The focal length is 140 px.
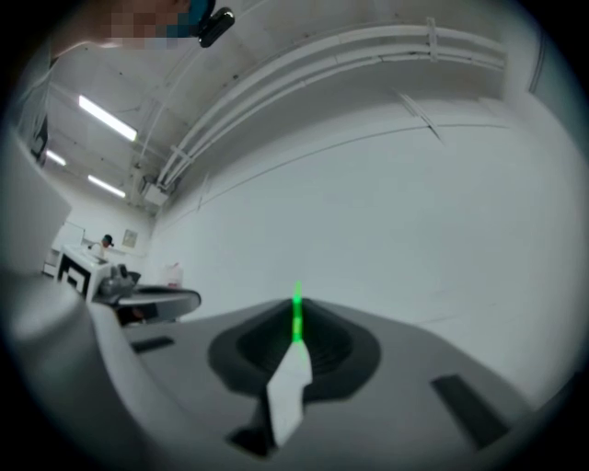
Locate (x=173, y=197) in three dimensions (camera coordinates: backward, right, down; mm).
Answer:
(-2962, -3312, -910)

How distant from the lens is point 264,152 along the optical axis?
50.39 inches

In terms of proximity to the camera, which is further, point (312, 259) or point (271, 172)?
point (271, 172)

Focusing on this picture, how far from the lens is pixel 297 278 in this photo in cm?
69.4

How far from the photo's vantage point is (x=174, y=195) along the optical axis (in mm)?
2956

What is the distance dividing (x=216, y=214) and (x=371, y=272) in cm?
141.4

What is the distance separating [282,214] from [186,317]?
149.4 cm

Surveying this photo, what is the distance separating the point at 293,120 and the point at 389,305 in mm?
1764

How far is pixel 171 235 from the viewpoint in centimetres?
200.7

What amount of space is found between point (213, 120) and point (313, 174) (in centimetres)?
164.5

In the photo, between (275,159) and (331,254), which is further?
(275,159)

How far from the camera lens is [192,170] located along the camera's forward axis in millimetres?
2645

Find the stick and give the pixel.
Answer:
[297, 316]

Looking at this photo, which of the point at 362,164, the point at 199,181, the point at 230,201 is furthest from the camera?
the point at 199,181

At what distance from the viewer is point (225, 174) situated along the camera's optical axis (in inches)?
61.97

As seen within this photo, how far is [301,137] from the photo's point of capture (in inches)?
42.82

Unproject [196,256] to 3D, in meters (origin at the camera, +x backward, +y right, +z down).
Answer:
(-1.275, -1.061, 0.266)

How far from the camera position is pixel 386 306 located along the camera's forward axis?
18.52 inches
